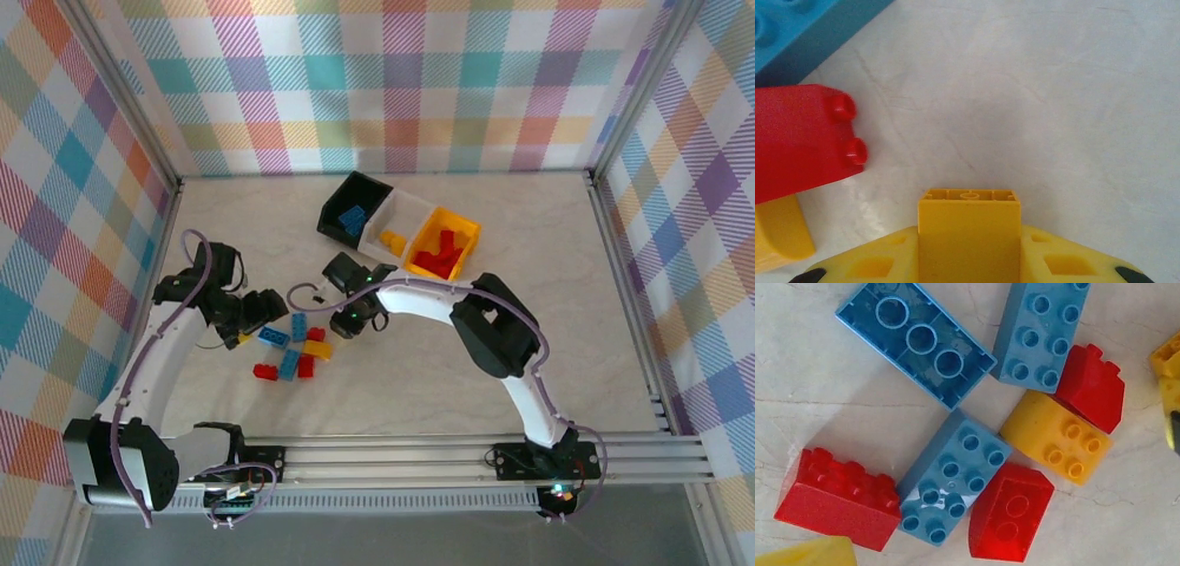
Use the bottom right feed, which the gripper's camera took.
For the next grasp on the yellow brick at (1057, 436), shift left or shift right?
Right
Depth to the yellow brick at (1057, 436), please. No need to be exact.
Around 9 inches
